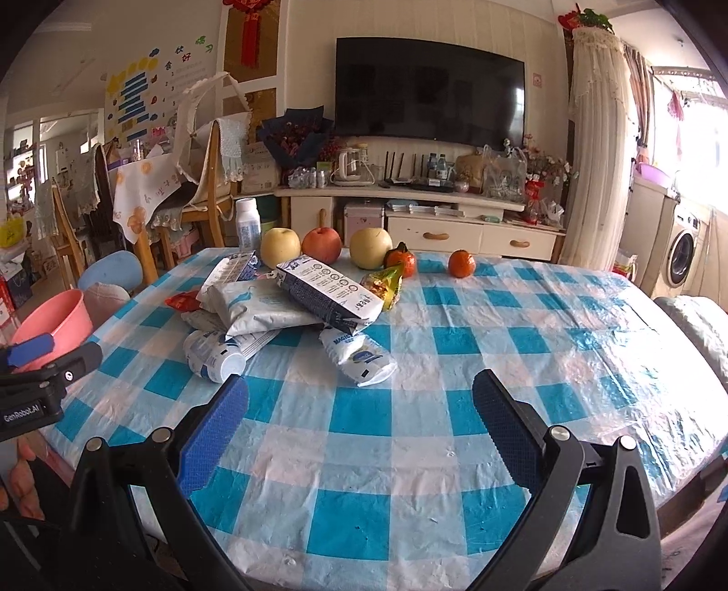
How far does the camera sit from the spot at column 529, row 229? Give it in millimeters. Around 1431 mm.
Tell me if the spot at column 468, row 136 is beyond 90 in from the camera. no
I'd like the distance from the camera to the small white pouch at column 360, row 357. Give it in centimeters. Approximately 29.3 cm.
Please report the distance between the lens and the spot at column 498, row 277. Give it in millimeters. Roughly 501 mm.
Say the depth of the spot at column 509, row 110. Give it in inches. 50.9 in, roughly.
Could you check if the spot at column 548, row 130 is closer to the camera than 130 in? yes
